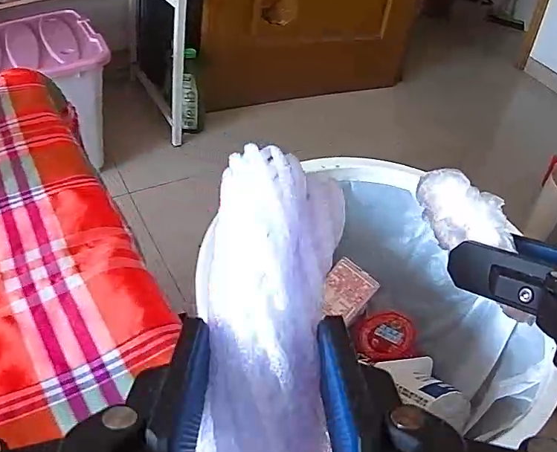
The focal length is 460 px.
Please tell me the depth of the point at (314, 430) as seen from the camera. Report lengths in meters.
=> Approximately 0.103 m.
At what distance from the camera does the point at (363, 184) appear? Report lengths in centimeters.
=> Approximately 35.3 cm.
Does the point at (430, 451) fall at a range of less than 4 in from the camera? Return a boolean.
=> True
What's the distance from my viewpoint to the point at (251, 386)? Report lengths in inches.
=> Approximately 3.9 in.
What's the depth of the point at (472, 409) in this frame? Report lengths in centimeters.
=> Approximately 28.6 cm.
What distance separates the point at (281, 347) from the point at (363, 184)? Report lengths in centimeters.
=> Approximately 26.2 cm.
